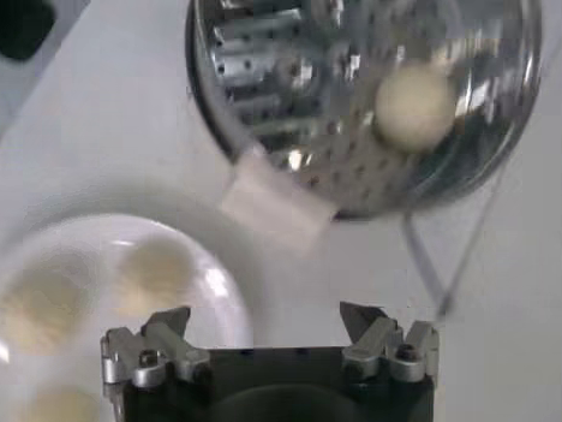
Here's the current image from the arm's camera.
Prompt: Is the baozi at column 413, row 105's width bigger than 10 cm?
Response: no

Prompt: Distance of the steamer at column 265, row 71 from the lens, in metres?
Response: around 0.354 m

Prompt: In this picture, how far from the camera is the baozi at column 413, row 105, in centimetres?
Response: around 34.2 cm

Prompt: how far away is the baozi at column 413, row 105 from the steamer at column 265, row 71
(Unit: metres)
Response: around 0.133 m

